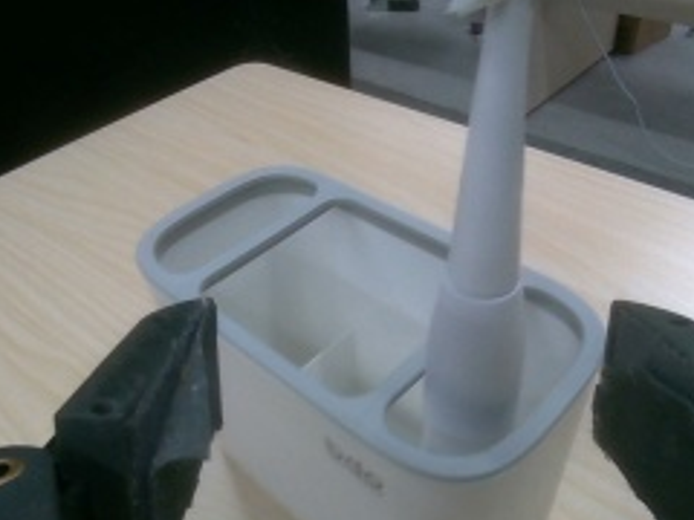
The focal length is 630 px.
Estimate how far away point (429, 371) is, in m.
0.16
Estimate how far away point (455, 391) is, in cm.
15.0
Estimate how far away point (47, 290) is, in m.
0.38
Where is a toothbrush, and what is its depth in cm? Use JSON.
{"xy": [472, 348], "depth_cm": 14.0}
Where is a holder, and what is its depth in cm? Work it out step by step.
Pixel: (316, 264)
Opposite edges: (286, 506), (418, 223)
Size in the image = sqrt((418 - 286)^2 + (506 - 223)^2) = 312 px
Physical size: about 12.1 cm
Distance from the camera = focal length * physical size / size in the image = 630 * 12.1 / 312 = 24.4 cm
